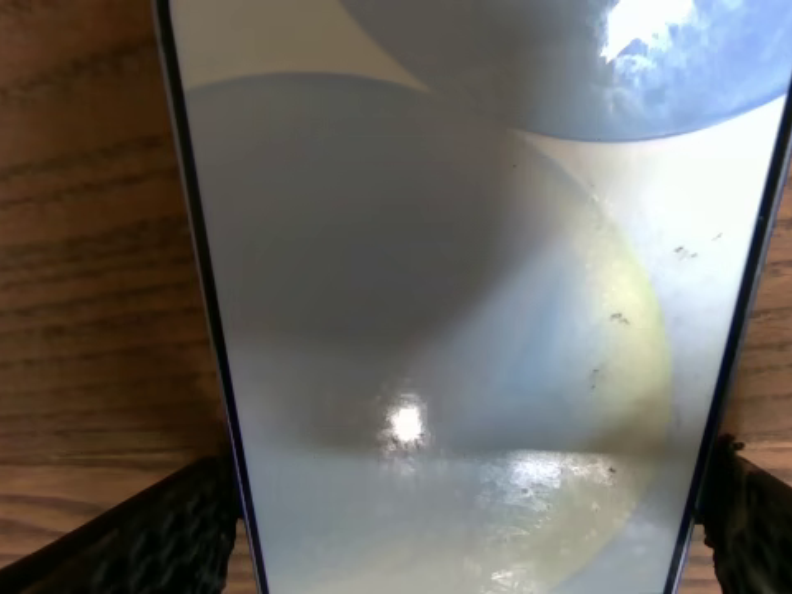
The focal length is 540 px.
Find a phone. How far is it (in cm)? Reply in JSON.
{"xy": [484, 170], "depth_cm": 6.5}
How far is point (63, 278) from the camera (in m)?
0.081
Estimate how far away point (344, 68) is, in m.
0.061
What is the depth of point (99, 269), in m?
0.081
